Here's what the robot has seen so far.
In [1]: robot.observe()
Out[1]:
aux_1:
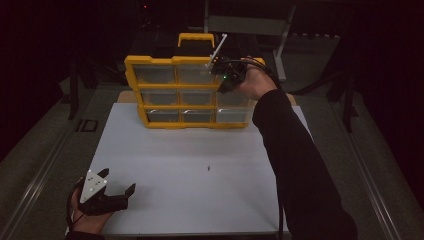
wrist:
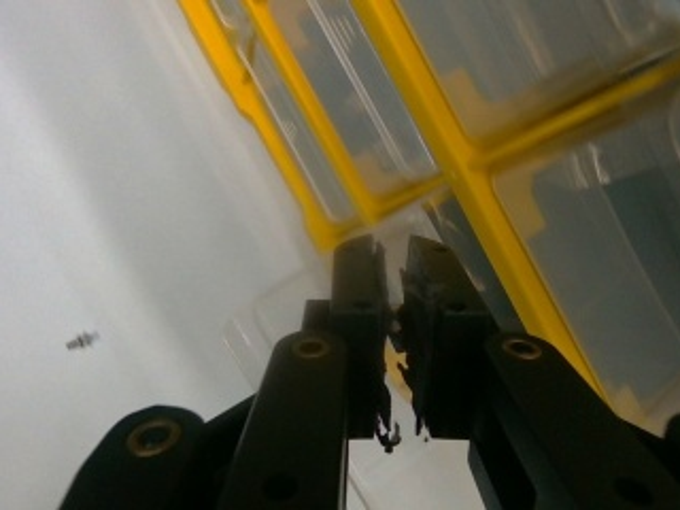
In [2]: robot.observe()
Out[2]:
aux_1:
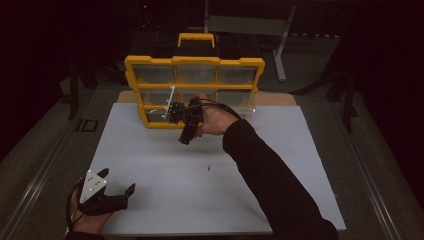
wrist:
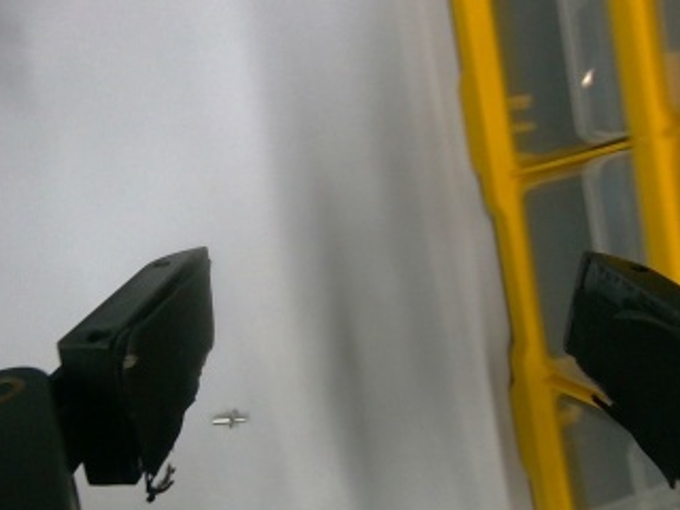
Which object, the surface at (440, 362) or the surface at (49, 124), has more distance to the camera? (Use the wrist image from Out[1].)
The surface at (49, 124) is the more distant one.
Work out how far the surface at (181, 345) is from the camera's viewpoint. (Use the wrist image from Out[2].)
That's 3.3 inches.
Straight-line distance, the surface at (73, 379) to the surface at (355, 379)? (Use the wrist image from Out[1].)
Somewhere around 11.6 inches.
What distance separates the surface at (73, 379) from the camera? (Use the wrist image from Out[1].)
I'd estimate 12.1 inches.
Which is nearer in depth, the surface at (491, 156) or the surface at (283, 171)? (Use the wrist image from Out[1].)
The surface at (491, 156), it seems.
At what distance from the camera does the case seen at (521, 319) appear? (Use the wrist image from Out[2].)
10.6 inches or so.
